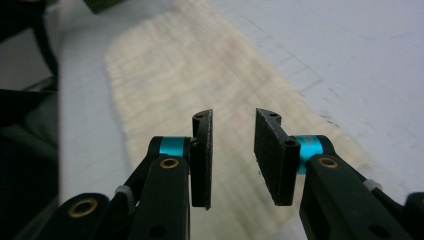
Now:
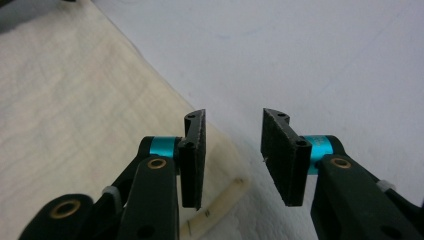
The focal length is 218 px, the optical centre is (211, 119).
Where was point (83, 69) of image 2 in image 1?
[205, 59]
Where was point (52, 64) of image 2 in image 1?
[175, 52]
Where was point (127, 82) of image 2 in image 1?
[250, 73]
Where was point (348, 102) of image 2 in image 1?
out of view
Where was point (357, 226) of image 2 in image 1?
on the gripper
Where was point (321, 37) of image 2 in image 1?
out of view
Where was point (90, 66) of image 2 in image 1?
[212, 57]
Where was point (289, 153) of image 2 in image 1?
on the gripper
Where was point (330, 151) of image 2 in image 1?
on the gripper
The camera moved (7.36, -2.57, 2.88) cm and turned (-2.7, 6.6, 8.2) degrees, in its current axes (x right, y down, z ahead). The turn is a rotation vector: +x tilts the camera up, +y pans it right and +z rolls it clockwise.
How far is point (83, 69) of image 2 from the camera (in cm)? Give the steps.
In image 1: (205, 59)
Lens distortion: small
Corrected for the turn = (205, 59) rotated by (2.7, -6.6, -8.2) degrees = (170, 50)
Parallax in x = 170 - 83 = 87 px
Pixels from centre = 170 - 211 = -41 px
Depth = (focal length × move right - pixels from centre × move ahead) / parallax = (218 × 7.36 - (-41) × 2.88) / 87 = (1604.48 - (-118.08)) / 87 = 1722.56 / 87 = 19.8 cm
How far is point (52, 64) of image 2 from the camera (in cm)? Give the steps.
In image 1: (175, 52)
Lens distortion: small
Corrected for the turn = (175, 52) rotated by (2.7, -6.6, -8.2) degrees = (137, 46)
Parallax in x = 137 - 52 = 85 px
Pixels from centre = 137 - 211 = -74 px
Depth = (focal length × move right - pixels from centre × move ahead) / parallax = (218 × 7.36 - (-74) × 2.88) / 85 = (1604.48 - (-213.12)) / 85 = 1817.6 / 85 = 21.4 cm
